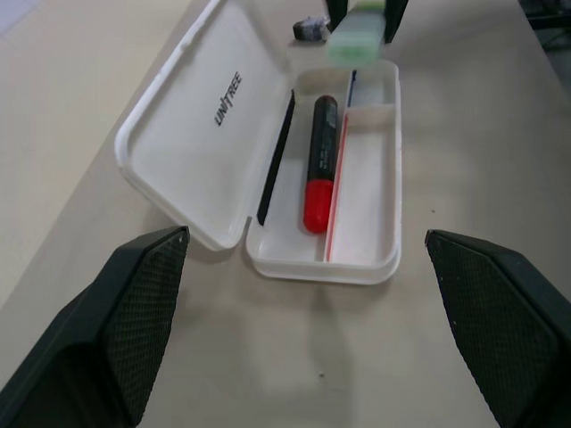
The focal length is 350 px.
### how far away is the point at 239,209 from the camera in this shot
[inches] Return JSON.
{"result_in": 9.3}

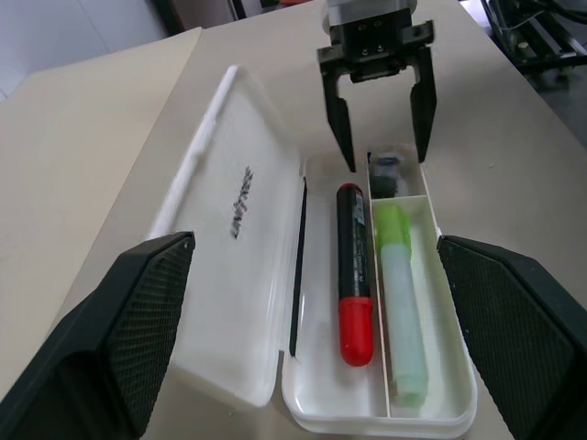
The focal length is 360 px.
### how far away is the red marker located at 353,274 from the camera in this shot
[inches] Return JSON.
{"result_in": 8.2}

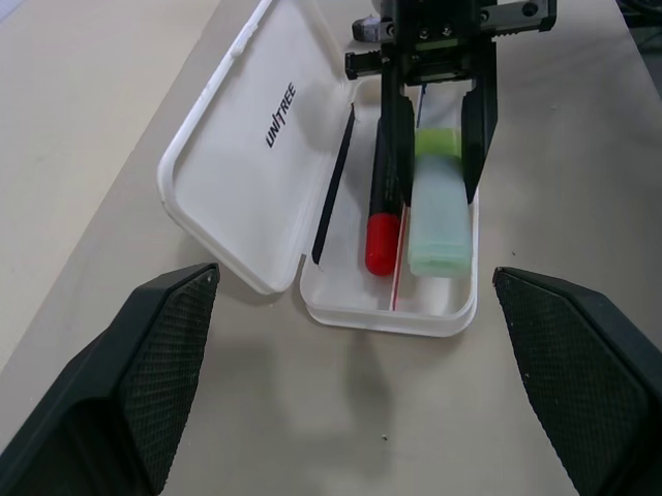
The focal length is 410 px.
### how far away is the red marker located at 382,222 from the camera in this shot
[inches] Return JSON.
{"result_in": 8.9}

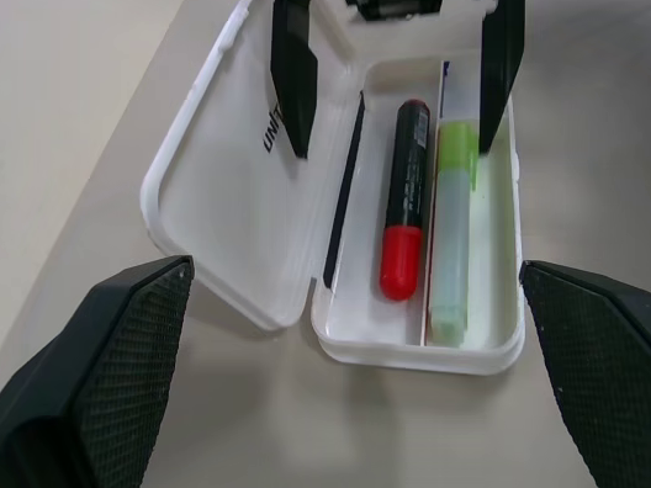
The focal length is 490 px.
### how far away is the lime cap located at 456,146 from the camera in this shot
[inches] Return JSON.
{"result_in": 9.8}

